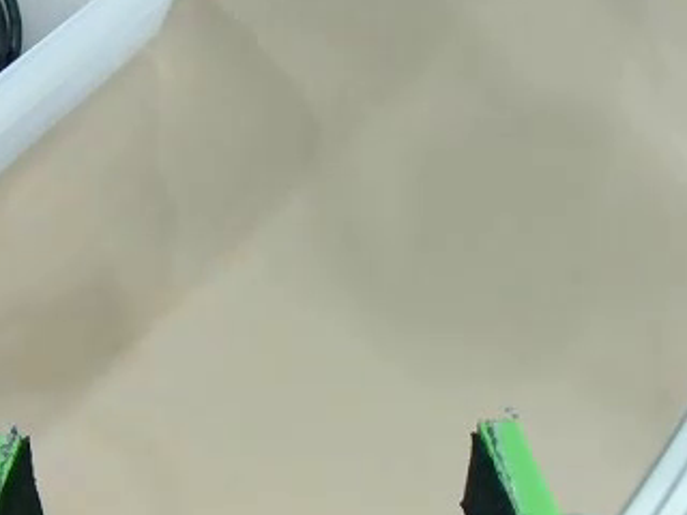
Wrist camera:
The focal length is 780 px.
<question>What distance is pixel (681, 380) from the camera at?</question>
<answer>18 inches</answer>
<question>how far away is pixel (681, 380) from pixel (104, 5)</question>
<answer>15 inches</answer>
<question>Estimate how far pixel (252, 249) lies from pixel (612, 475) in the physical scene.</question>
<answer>10 inches</answer>
